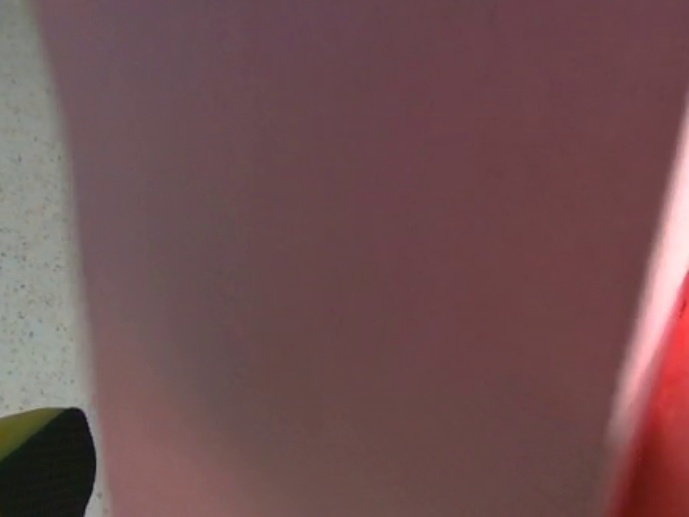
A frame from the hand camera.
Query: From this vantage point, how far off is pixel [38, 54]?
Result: about 524 mm
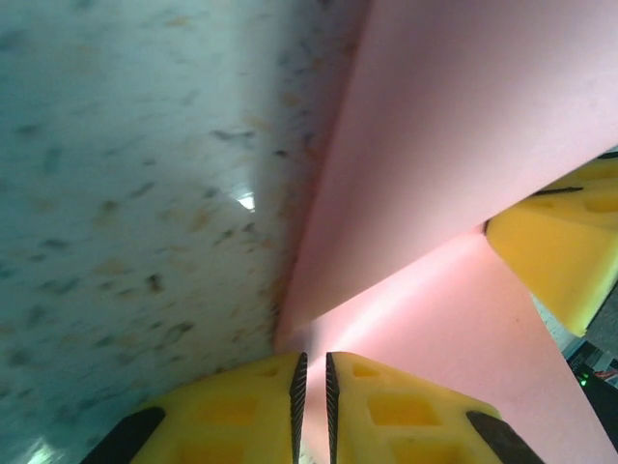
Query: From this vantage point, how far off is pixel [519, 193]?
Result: about 102 mm
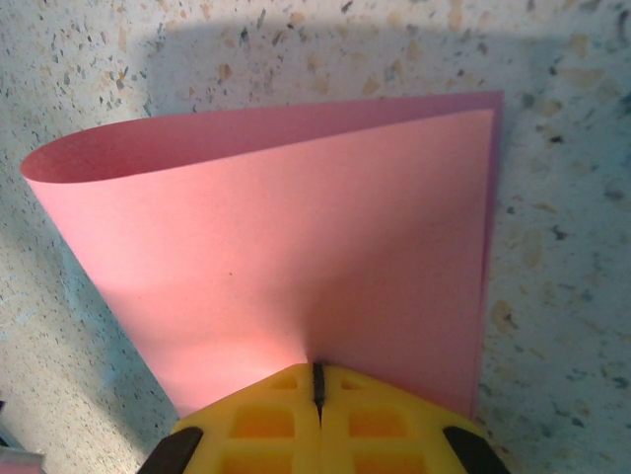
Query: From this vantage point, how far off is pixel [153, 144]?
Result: about 87 mm
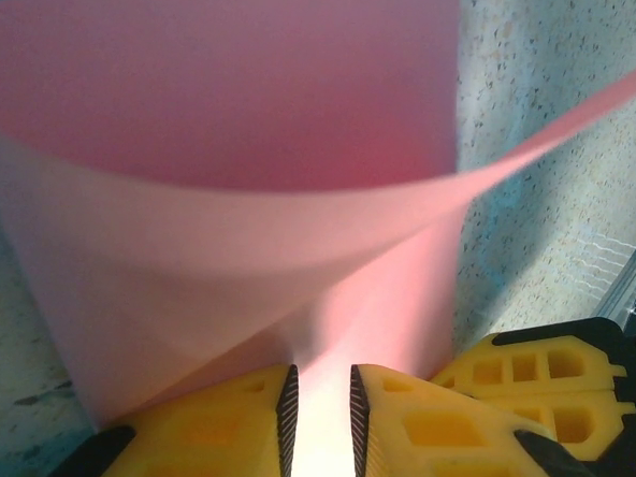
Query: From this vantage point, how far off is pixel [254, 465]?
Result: about 54 mm
